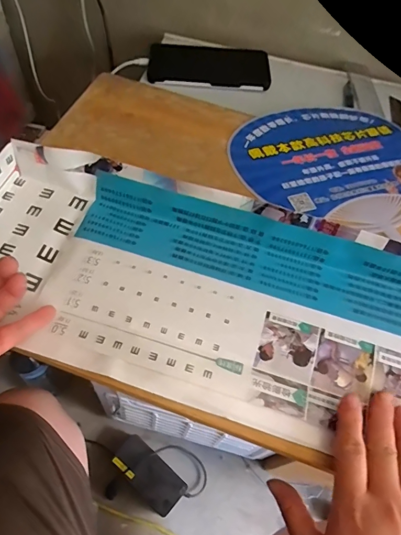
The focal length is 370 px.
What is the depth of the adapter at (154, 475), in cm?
80.5
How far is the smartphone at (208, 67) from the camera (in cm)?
51.5
